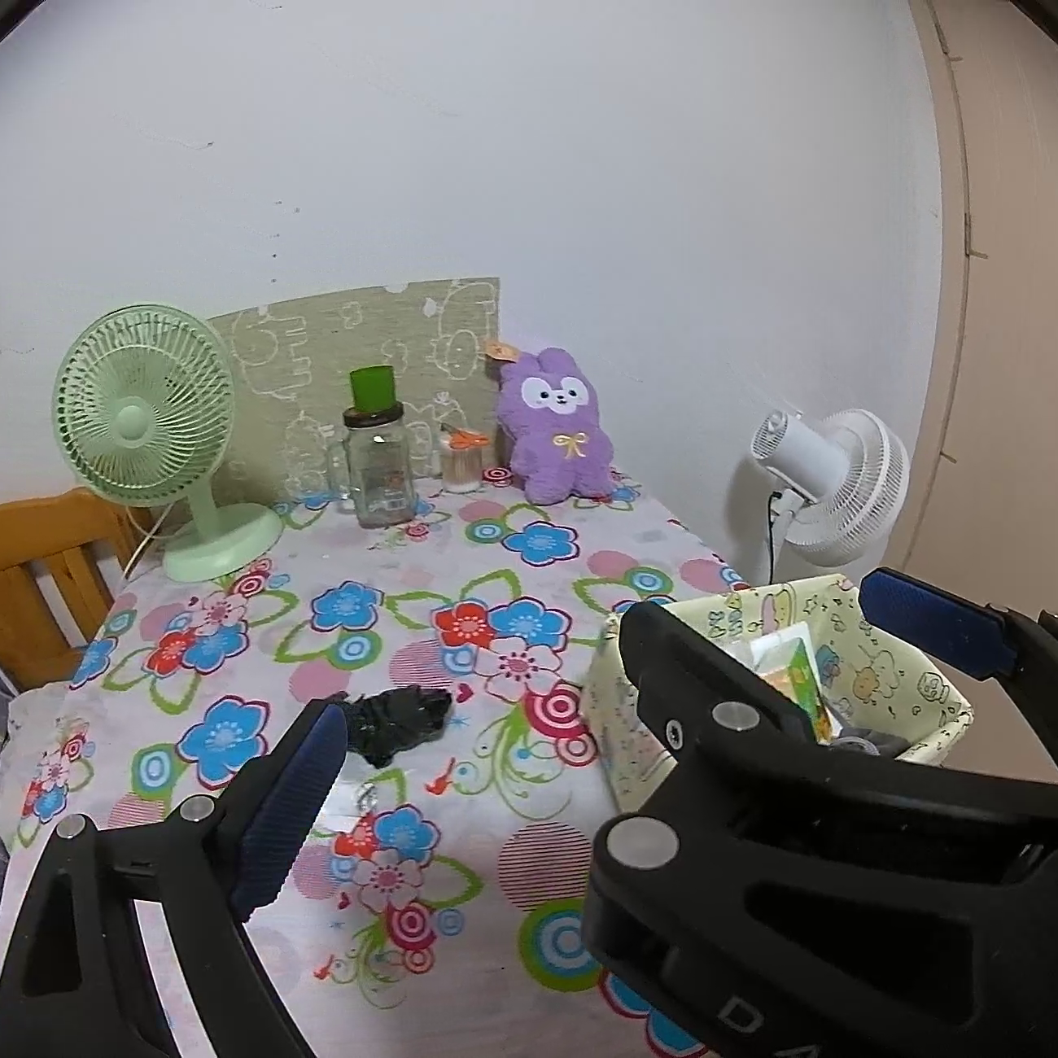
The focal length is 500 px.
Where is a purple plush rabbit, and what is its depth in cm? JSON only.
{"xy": [545, 402], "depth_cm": 61.3}
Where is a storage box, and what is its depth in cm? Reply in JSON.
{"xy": [880, 681], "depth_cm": 26.8}
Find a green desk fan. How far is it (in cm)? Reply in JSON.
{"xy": [143, 383], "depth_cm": 33.9}
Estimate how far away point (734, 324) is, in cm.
72.5
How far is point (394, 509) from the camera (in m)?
0.579
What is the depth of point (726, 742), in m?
0.063
